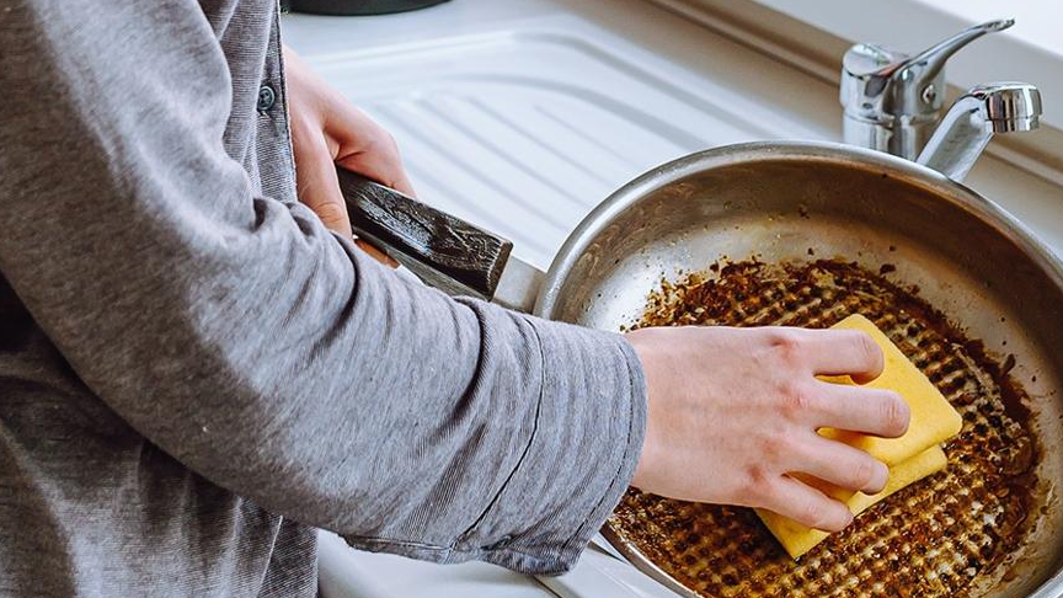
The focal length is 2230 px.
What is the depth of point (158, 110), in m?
0.701
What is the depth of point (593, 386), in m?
0.816
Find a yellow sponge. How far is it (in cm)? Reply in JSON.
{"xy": [888, 450], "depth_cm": 92.6}
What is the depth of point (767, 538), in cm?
93.4
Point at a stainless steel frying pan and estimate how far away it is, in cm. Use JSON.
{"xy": [836, 225], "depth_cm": 104.3}
